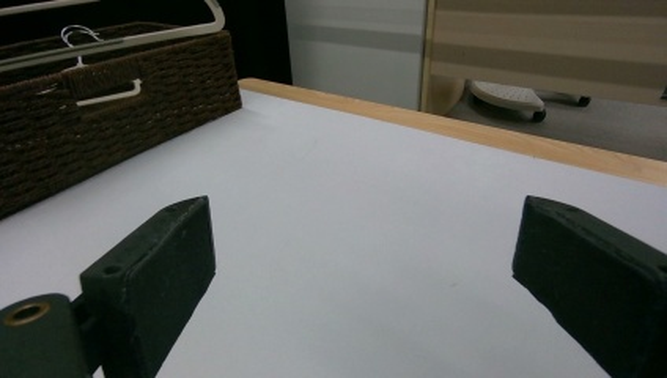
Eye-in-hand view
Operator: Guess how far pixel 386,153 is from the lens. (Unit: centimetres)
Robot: Close to 42.1 centimetres.
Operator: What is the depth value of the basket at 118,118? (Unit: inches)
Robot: It's 16.8 inches away.
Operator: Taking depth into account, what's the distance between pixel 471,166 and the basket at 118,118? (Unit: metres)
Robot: It comes to 0.431 metres.
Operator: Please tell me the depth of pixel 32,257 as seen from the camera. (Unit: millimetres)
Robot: Around 316 millimetres.
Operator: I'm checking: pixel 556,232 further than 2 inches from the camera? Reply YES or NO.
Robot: YES
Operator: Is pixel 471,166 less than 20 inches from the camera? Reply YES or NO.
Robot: YES
